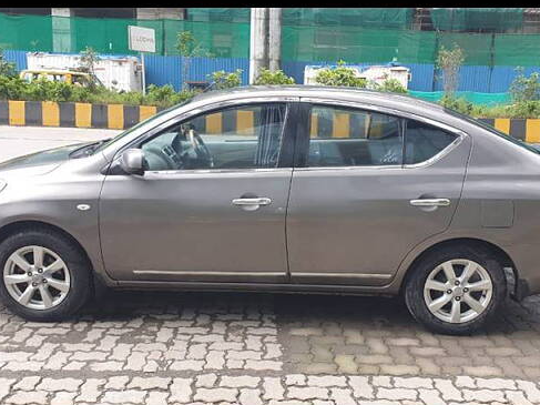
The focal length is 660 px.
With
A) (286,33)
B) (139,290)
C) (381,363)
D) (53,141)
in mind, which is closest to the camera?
(381,363)

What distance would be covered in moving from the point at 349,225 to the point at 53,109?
43.1 ft

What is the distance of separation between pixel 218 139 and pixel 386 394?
75.6 inches

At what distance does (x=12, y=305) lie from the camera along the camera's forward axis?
4396 millimetres

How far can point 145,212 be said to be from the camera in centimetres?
422

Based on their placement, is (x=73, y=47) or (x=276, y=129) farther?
(x=73, y=47)

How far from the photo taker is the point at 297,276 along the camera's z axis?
14.1ft

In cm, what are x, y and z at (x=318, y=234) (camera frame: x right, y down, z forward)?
(31, 20, 419)

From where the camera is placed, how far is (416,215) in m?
4.14

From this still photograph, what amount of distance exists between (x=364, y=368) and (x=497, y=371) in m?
0.78

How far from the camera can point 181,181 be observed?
4239 millimetres

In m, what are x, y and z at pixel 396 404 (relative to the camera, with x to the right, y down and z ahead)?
(0.66, 1.05, 3.45)

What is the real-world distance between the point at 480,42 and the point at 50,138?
53.1 ft

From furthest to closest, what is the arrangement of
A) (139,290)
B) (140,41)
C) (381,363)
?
(140,41), (139,290), (381,363)

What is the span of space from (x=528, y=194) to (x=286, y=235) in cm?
152

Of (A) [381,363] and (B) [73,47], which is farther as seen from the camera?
(B) [73,47]

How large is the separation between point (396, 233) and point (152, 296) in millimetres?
1927

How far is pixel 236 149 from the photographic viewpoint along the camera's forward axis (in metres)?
4.34

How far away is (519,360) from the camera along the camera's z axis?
4035mm

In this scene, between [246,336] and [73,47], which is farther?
[73,47]

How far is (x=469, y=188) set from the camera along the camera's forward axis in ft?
13.6

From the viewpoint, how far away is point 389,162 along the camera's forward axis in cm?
424

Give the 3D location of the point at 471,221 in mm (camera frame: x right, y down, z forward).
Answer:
(1257, 117, 4129)
